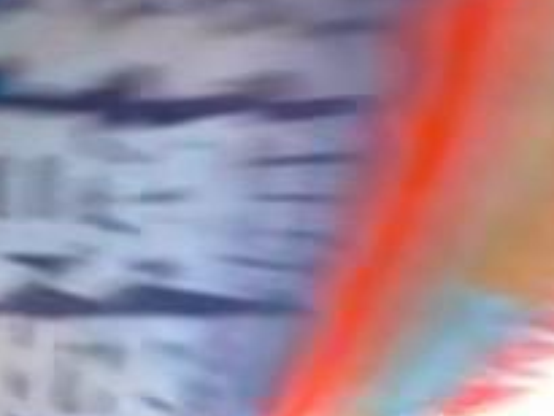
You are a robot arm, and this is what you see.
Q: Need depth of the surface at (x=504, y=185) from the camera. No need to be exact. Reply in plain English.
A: The range from the camera to the surface at (x=504, y=185) is 12 centimetres.
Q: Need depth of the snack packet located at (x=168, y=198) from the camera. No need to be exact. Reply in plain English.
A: The range from the camera to the snack packet located at (x=168, y=198) is 10 centimetres.
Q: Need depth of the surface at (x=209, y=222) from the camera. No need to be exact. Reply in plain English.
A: The range from the camera to the surface at (x=209, y=222) is 11 centimetres.
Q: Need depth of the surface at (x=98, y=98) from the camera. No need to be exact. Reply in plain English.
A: The range from the camera to the surface at (x=98, y=98) is 10 centimetres.
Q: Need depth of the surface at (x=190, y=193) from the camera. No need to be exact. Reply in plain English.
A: The range from the camera to the surface at (x=190, y=193) is 10 centimetres.
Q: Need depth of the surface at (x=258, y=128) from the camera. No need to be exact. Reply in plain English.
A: The range from the camera to the surface at (x=258, y=128) is 10 centimetres.
